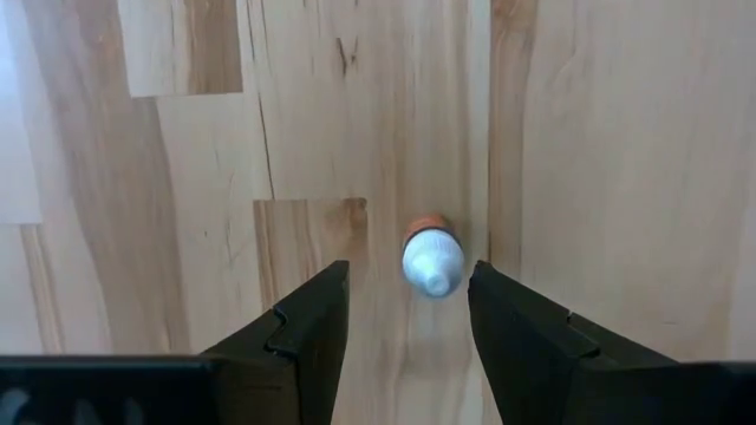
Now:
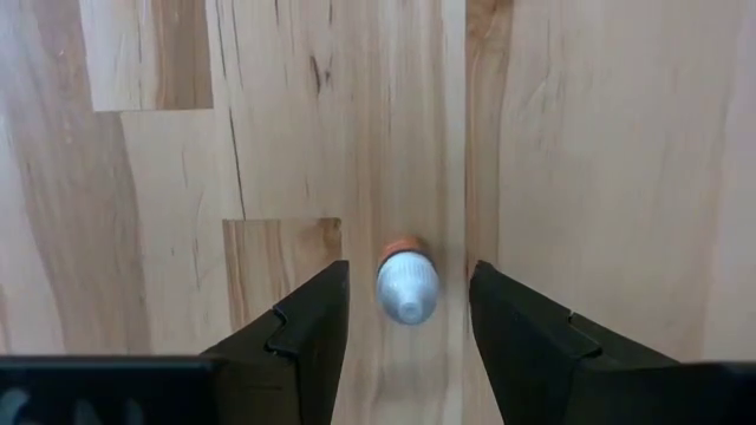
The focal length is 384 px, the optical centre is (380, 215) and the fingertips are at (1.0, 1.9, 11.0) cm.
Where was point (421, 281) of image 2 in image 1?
[446, 257]
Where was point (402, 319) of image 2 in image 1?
[428, 291]
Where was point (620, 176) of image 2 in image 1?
[645, 160]
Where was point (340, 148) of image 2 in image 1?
[365, 129]
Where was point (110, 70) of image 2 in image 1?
[145, 56]
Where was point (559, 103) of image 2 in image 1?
[584, 83]
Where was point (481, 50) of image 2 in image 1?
[506, 28]
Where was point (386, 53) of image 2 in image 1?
[411, 34]
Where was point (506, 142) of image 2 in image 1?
[529, 122]
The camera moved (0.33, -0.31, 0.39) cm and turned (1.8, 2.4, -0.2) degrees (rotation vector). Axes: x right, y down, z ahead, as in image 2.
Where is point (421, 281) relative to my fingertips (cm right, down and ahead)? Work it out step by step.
In image 1: (446, 257)
Lens distortion: small
Corrected for the turn = (446, 257) rotated by (-1.8, -2.4, 0.2) degrees = (430, 269)
Disparity in y = 269 − 281 = -12 px
Pixels from centre = 269 − 215 = 54 px
Depth = (focal length × move down − pixels from centre × move ahead) / disparity = (384 × (-0.31) − 54 × 0.39) / (-12) = (-119.04 − 21.06) / (-12) = -140.1 / (-12) = 11.7 cm
Right of the camera = (x − centre x) × depth / focal length = (421 − 380) × 11.7 / 384 = 1.2 cm
Down from the camera = (y − centre y) × depth / focal length = (281 − 215) × 11.7 / 384 = 2.0 cm
Offset = (right, down, depth) − fingertips = (1.2, 2.0, 11.7) − (1.0, 1.9, 11.0) = (0.2, 0.1, 0.7) cm
If I closed now, would that point be between the fingertips? maybe
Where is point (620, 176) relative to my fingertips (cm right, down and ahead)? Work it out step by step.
In image 1: (645, 160)
Lens distortion: small
Corrected for the turn = (645, 160) rotated by (-1.8, -2.4, 0.2) degrees = (621, 174)
Disparity in y = 174 − 176 = -2 px, too small to triangulate
Estimated depth ≈ 14.9 cm
Right of the camera = (x − centre x) × depth / focal length = (620 − 380) × 14.9 / 384 = 9.3 cm
Down from the camera = (y − centre y) × depth / focal length = (176 − 215) × 14.9 / 384 = -1.5 cm
Offset = (right, down, depth) − fingertips = (9.3, -1.5, 14.9) − (1.0, 1.9, 11.0) = (8.3, -3.4, 3.9) cm
If I closed now, would that point be between the fingertips? no
